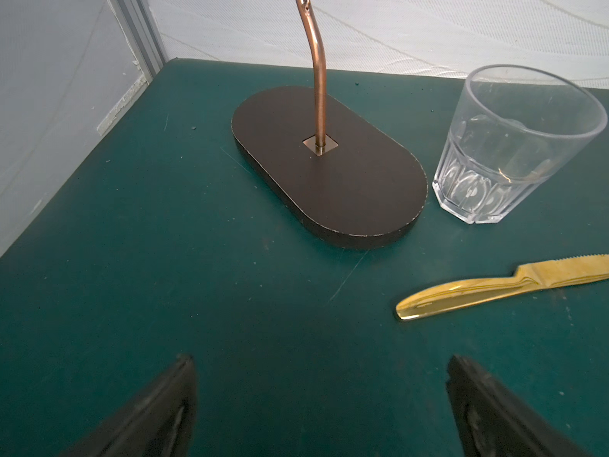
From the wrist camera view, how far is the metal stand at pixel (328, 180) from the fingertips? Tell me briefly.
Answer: The fingertips are 5.9 inches from the metal stand.
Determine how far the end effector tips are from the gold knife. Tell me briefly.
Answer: About 6.7 inches straight-line.
